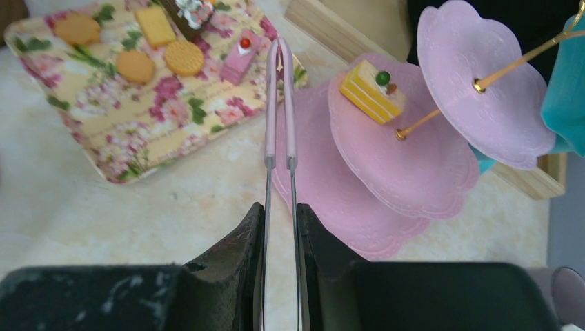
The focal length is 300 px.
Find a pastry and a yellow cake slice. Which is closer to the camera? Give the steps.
Pastry: at (183, 54), depth: about 37.2 cm
Yellow cake slice: at (381, 105), depth: about 31.1 cm
Compare the depths: 31.1 < 37.2
Closer to the camera: yellow cake slice
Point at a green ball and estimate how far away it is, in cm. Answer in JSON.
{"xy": [383, 77], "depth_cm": 29.4}
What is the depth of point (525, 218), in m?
0.536
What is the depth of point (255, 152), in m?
0.387
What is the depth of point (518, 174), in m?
0.525
